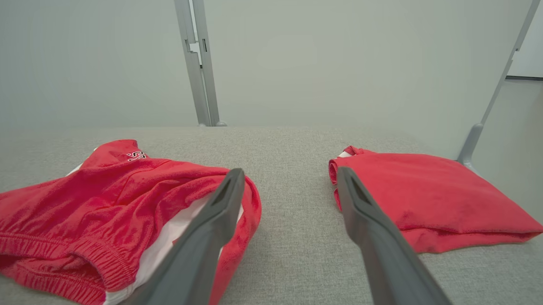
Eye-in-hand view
d(pixel x=146, y=82, pixel x=75, y=163) (millimetres): 475
extra depth of pixel x=146, y=82 over pixel x=75, y=163 (millimetres): 397
straight-line distance pixel x=452, y=124 to pixel x=423, y=25 (millimetres): 382
pixel x=516, y=75 vs pixel x=423, y=25 depth delta (millimetres): 1815
